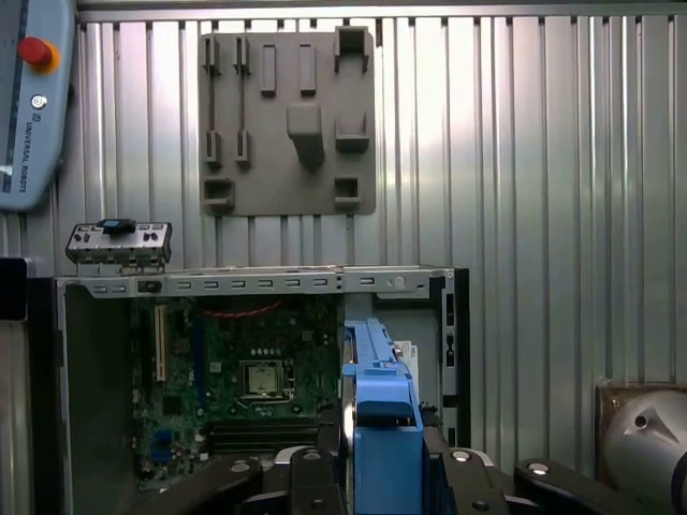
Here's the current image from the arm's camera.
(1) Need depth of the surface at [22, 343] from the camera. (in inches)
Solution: 20.3 in
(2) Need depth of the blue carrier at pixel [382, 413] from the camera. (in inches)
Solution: 5.3 in
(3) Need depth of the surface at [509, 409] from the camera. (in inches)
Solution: 20.5 in
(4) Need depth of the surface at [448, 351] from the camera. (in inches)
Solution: 13.7 in
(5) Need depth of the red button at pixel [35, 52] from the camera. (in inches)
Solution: 17.9 in
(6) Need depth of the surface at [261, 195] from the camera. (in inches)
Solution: 20.0 in
